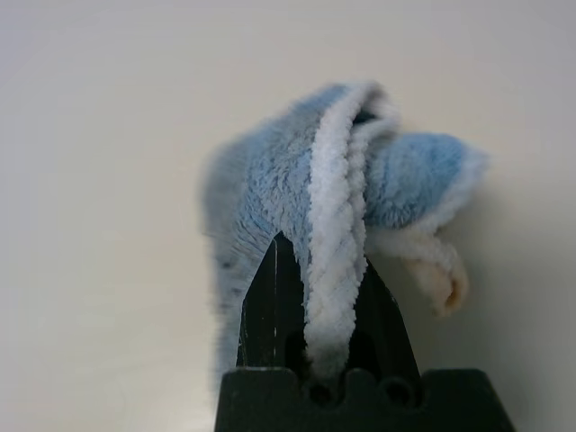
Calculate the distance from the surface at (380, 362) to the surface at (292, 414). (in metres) 0.023m
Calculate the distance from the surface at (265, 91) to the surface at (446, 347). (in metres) 0.187m
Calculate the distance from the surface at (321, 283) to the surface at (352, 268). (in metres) 0.009m
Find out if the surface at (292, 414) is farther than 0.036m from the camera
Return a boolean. true
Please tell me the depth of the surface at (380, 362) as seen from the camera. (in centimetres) 7.1cm
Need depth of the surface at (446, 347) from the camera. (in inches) 6.2in
